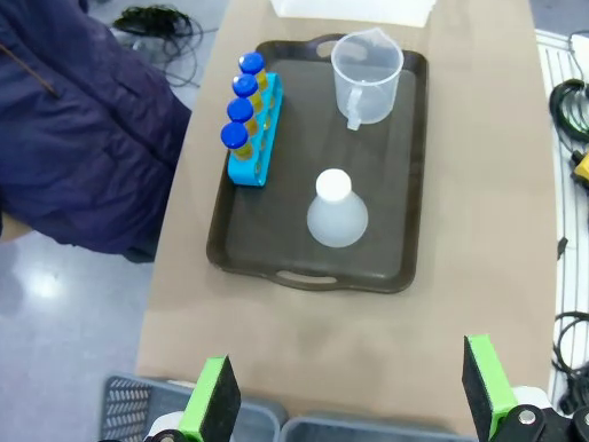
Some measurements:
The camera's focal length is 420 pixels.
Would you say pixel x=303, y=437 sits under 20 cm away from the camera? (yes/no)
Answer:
no
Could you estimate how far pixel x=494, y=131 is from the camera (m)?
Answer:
0.596
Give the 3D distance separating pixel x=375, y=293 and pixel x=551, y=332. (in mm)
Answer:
270
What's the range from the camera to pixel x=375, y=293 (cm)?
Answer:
55.2
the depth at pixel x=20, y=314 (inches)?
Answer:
63.1
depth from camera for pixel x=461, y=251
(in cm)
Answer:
55.3
